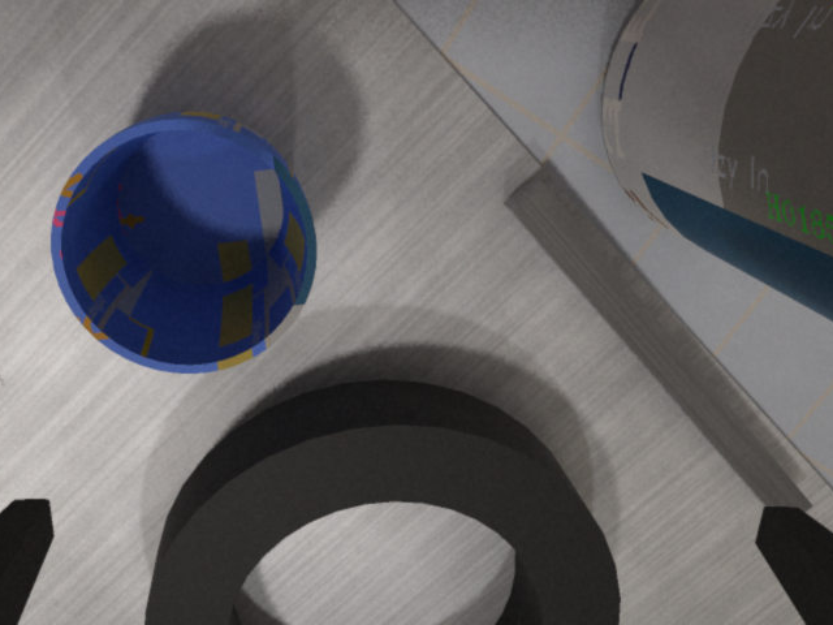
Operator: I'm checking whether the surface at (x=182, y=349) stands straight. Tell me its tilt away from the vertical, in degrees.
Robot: approximately 2°
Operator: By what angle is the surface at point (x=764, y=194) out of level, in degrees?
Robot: approximately 90°
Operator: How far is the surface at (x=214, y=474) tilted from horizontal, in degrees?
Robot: approximately 90°
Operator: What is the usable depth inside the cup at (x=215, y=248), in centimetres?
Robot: approximately 3.8 cm
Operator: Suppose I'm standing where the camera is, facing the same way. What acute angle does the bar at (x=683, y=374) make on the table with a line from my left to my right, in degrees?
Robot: approximately 49°
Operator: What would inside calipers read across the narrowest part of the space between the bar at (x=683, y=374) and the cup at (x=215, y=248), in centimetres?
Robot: approximately 4.7 cm
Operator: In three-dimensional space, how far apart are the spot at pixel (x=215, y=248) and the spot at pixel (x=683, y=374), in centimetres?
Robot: approximately 11.4 cm
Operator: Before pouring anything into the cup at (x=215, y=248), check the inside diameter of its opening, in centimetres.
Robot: approximately 4.3 cm
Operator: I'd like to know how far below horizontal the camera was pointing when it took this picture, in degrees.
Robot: approximately 68°
